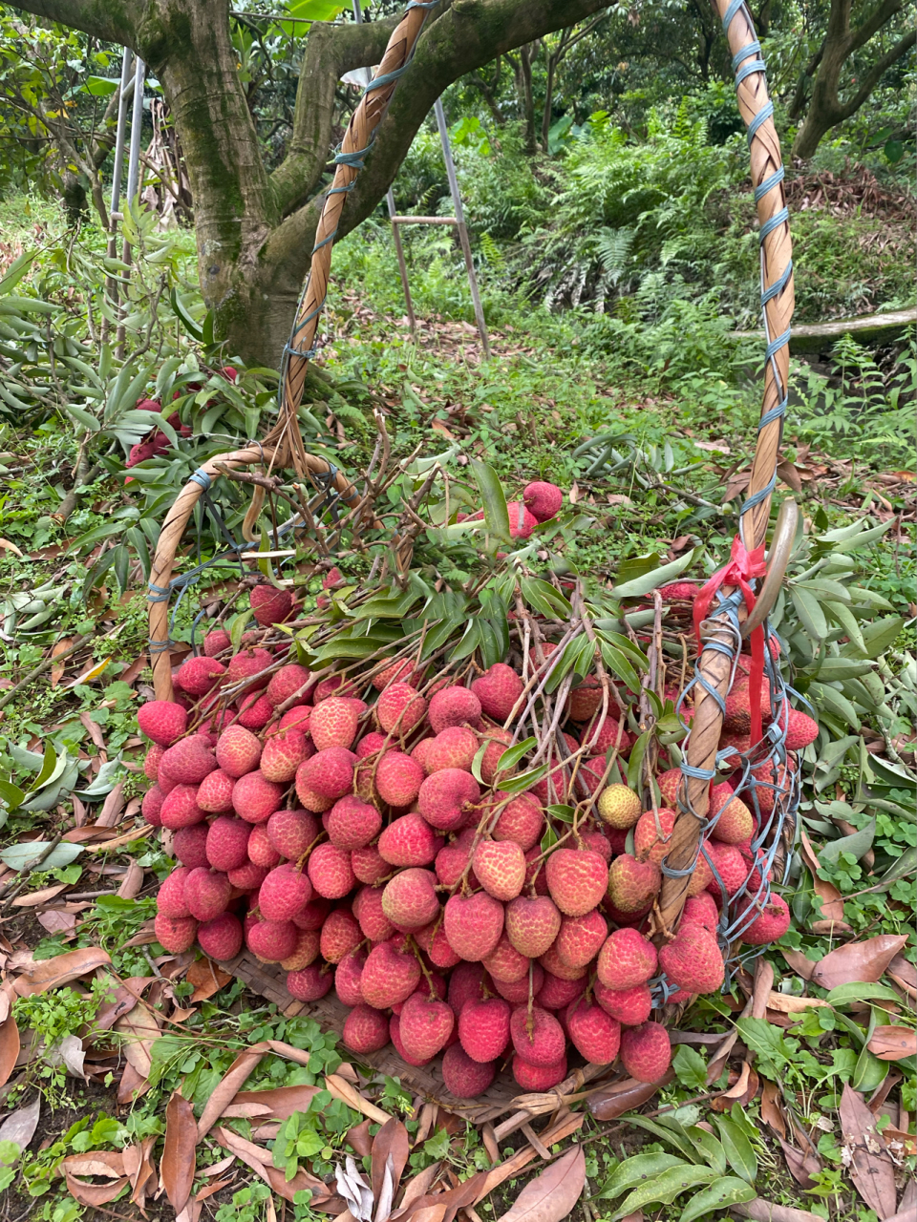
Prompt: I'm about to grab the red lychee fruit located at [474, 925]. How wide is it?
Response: Maybe 3.4 cm.

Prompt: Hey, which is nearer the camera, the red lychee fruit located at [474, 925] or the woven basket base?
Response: Looks like the red lychee fruit.

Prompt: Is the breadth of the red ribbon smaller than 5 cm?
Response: yep

